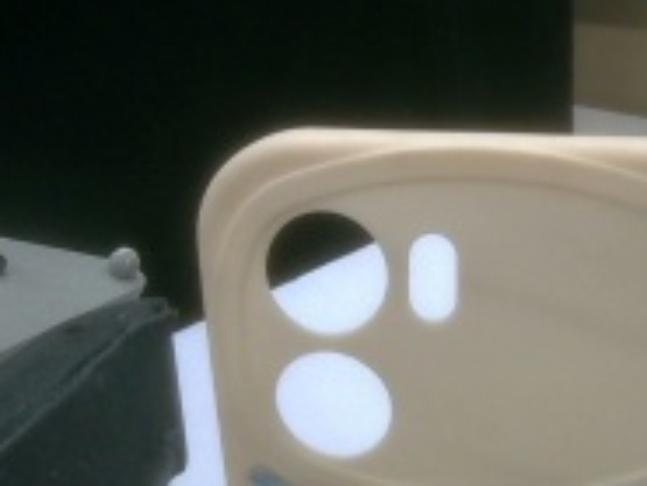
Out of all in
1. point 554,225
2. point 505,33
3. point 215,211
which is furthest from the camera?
point 505,33

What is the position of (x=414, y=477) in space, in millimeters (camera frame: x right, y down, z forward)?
(12, 30, 97)

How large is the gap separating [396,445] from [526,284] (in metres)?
0.027

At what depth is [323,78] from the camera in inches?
50.18

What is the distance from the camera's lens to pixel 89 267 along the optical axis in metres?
0.149

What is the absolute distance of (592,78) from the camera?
1933mm

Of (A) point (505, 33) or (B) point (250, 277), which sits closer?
(B) point (250, 277)

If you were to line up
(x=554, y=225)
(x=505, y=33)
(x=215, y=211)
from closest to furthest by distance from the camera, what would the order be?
(x=554, y=225) < (x=215, y=211) < (x=505, y=33)

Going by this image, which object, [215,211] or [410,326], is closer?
[410,326]

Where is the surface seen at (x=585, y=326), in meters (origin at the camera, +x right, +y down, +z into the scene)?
(0.031, 0.010, 0.086)

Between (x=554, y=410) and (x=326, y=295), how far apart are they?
458 millimetres

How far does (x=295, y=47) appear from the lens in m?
1.223

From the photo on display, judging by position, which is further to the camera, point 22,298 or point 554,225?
point 22,298

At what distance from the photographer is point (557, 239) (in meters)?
0.084

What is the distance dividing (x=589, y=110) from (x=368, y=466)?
221.0 centimetres

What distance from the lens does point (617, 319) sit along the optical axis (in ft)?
0.277

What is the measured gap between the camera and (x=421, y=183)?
9.0cm

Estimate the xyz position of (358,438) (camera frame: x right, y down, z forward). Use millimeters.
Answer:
(19, 102, 395)

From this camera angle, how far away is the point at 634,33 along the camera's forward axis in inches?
69.41

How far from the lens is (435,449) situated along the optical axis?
0.311 feet

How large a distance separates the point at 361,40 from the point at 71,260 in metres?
1.258

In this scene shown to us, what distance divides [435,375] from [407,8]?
142.8 cm

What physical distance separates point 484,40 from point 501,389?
4.849 feet
